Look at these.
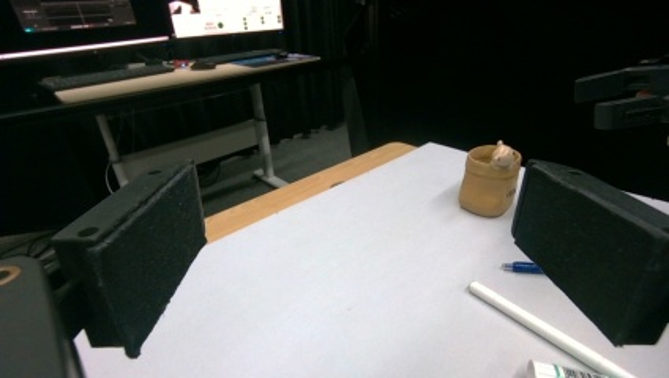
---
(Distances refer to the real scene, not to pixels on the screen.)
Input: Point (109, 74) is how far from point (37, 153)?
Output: 0.49 meters
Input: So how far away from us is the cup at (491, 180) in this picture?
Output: 0.45 meters
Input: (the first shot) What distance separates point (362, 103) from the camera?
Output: 1.67 meters
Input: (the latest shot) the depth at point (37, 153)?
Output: 1.41 meters
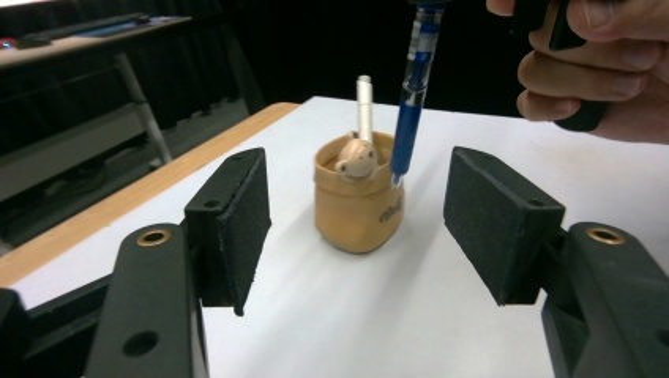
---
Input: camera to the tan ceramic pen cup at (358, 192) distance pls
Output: 0.26 meters
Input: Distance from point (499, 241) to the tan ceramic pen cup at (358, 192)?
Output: 0.18 meters
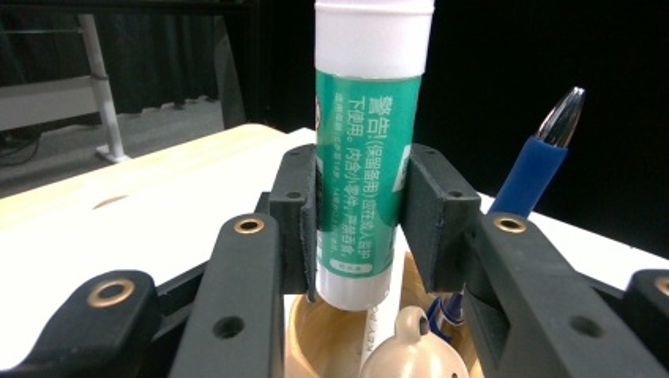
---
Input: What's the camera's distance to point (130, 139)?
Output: 1.83 meters
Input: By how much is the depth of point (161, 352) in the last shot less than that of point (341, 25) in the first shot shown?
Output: 2.67 meters
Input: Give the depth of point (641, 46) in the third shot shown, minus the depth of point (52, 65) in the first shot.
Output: -0.89 meters
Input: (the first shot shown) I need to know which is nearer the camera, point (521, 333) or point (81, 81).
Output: point (521, 333)
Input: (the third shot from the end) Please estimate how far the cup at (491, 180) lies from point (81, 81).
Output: 1.40 meters
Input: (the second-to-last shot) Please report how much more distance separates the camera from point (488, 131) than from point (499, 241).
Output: 0.37 meters
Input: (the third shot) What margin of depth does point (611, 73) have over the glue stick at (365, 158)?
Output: 0.45 meters
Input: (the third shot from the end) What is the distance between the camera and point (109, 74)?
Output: 1.30 meters
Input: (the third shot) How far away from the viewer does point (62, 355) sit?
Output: 0.05 meters
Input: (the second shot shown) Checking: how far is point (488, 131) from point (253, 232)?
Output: 0.43 meters
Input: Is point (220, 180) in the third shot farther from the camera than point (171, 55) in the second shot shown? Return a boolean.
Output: false
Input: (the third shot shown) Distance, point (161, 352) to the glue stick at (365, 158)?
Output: 0.06 meters
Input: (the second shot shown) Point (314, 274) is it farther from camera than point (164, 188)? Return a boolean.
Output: false
